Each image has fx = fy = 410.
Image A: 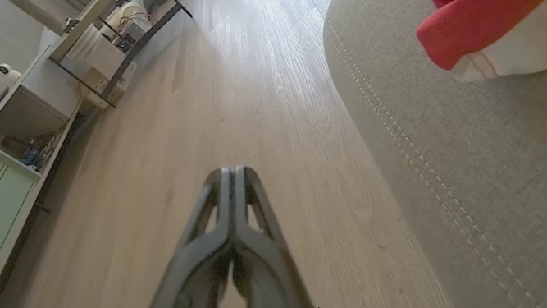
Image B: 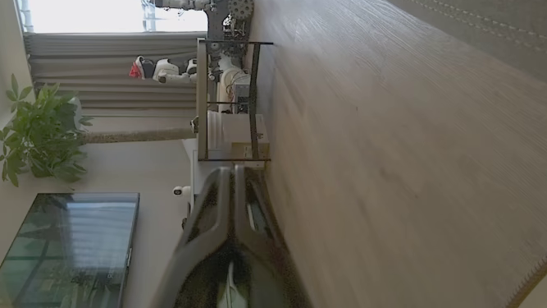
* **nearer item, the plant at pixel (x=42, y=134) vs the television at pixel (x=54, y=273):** The television.
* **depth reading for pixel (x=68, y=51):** 3589 millimetres.
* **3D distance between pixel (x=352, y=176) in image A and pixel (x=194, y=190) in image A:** 521 millimetres.
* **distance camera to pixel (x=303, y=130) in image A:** 941 millimetres.
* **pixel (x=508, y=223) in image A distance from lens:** 198 millimetres.
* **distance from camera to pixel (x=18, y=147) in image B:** 2914 millimetres.
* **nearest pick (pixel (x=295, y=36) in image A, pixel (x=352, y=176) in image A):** Pixel (x=352, y=176) in image A.
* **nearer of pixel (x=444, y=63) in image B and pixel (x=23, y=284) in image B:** Pixel (x=444, y=63) in image B.
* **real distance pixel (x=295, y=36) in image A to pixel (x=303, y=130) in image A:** 425 millimetres.
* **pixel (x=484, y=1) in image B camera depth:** 263 millimetres.
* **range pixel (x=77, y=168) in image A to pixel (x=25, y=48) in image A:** 1184 millimetres.
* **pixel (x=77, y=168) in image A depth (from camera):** 2122 millimetres.
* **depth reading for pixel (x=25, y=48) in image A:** 2631 millimetres.
